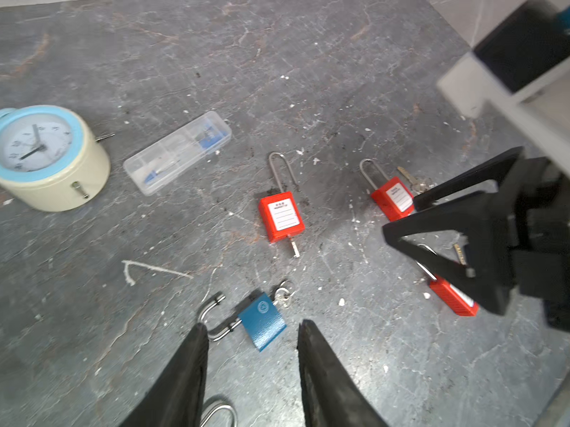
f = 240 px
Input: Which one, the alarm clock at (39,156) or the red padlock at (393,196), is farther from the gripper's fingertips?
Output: red padlock
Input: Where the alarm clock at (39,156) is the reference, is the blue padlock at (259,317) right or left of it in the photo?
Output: right
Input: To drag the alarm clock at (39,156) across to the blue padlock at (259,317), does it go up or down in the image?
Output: down
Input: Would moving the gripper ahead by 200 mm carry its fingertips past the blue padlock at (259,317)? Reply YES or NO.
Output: YES
